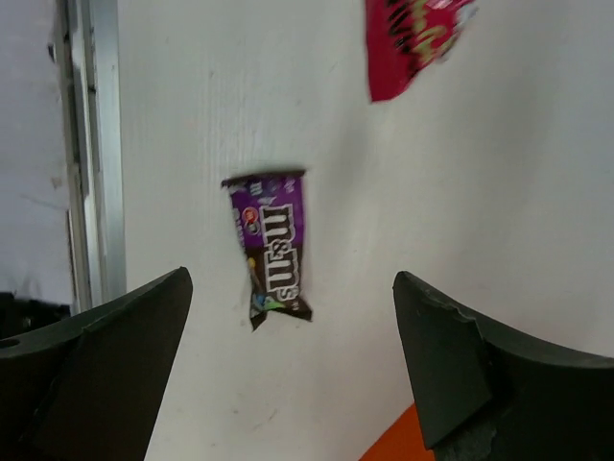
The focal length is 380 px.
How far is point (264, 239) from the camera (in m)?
0.282
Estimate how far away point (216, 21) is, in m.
0.258
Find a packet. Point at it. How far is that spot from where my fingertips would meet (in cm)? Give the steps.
Where the fingertips would meet: at (291, 278), depth ≈ 14.9 cm
Packet: at (267, 199), depth ≈ 27.8 cm
Forward = object depth − fingertip depth = 27.8 − 14.9 = 12.9 cm
Right of the fingertips ≈ -2.3 cm
Down from the fingertips ≈ -4.4 cm
Total distance = √(forward² + right² + down²) = √(12.9² + (-2.3)² + (-4.4)²) = 13.8 cm
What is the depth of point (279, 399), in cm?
35.5
